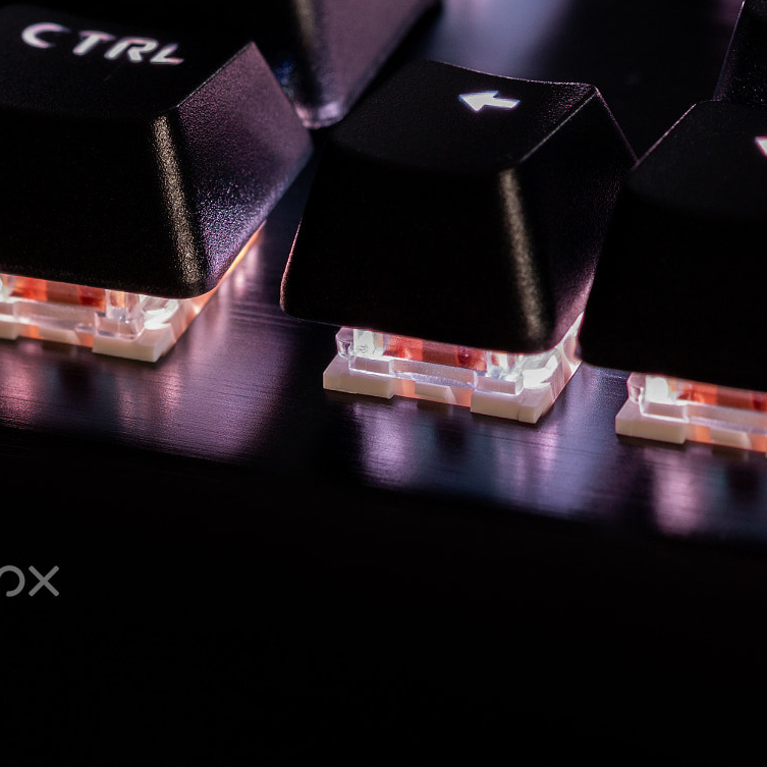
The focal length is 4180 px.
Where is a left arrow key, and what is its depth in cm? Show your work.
Location: (475, 234)
Edges: (382, 396), (533, 84)
Span in the image = sqrt((533 - 382)^2 + (396 - 84)^2) = 347 px
Real span: about 1.8 cm
Depth = focal length * real span / span in the image = 4180 * 1.8 / 347 = 21.7 cm
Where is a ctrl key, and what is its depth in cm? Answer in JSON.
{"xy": [89, 177], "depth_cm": 22.2}
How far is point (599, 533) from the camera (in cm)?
21.1
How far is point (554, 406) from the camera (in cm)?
21.8
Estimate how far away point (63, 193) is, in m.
0.223
